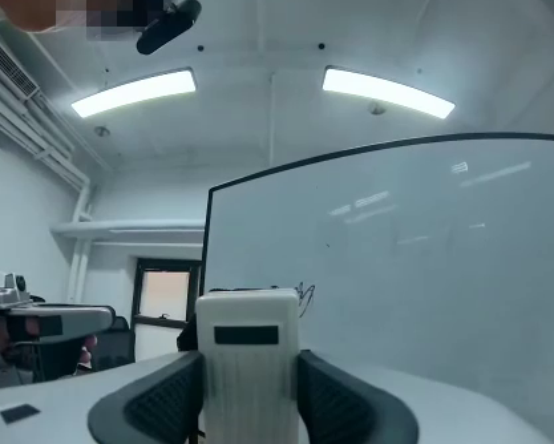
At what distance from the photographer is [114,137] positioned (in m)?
2.154

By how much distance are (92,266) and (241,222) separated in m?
2.827

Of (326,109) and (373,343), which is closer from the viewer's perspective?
(373,343)

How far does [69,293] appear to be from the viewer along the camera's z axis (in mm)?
1688

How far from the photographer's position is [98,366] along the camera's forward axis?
992mm

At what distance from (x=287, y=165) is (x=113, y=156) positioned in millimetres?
3157

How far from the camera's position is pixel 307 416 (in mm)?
65

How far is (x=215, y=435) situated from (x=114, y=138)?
325.4 centimetres

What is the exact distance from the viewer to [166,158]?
2651mm

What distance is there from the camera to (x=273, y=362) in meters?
0.082

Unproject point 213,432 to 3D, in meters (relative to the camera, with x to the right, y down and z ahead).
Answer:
(-0.031, 0.110, 0.067)

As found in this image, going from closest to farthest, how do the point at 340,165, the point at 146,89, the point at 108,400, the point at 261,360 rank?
the point at 108,400 → the point at 261,360 → the point at 340,165 → the point at 146,89

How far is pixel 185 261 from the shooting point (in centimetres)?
252.2

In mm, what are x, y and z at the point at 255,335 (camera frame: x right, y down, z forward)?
(-9, 55, 86)

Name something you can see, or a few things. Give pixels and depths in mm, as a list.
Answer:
- eraser [247,400]: 74 mm

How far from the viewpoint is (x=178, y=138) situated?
2.400 m

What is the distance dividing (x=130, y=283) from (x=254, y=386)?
2920mm

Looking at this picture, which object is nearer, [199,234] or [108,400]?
[108,400]
